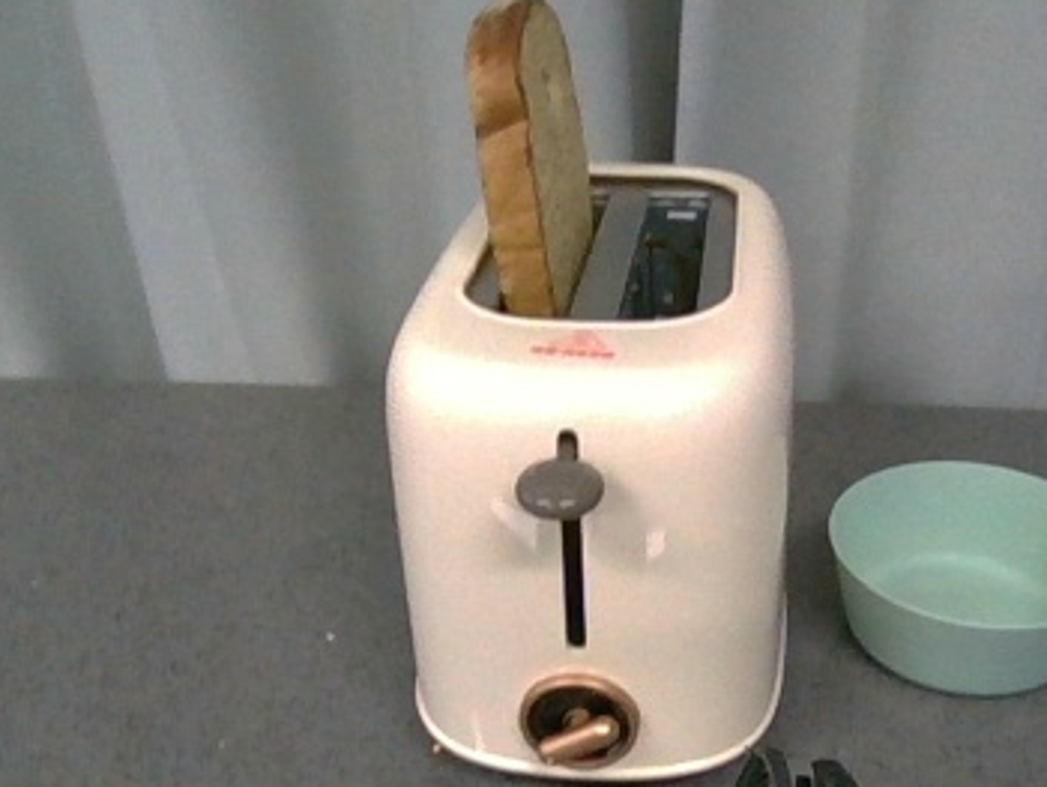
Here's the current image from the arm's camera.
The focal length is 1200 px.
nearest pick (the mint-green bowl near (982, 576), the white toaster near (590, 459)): white toaster
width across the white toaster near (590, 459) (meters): 0.12
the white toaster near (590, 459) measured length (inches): 7
